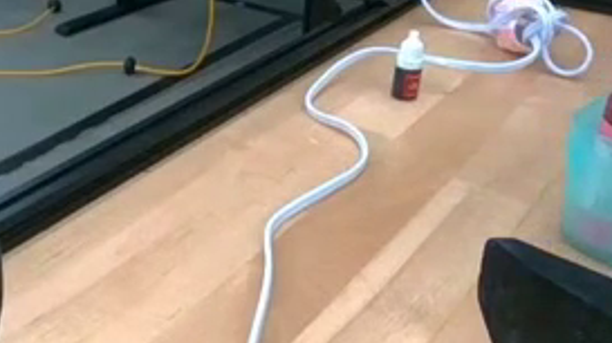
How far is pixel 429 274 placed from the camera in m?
0.375

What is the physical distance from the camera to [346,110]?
1.722 feet

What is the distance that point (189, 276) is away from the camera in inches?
14.05

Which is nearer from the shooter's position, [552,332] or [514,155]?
[552,332]

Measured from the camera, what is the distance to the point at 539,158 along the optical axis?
48.5 centimetres

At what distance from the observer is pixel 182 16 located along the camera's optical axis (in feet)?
9.915

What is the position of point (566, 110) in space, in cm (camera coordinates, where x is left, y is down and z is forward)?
(-17.9, -4.3, 54.6)

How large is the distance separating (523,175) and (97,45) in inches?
96.02

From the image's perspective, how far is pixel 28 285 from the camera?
341mm

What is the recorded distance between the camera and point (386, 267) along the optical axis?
37.6 cm

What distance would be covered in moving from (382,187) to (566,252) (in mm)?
102

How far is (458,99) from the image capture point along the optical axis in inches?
21.64

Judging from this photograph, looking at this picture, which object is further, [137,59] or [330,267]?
[137,59]

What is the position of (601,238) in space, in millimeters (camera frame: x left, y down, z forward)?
(-144, 33, 391)

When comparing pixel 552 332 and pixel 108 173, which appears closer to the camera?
pixel 552 332

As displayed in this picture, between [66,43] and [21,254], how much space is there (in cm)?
246.8

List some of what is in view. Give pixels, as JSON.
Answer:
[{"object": "white cable", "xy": [256, 326]}]

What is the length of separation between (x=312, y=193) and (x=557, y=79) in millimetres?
265
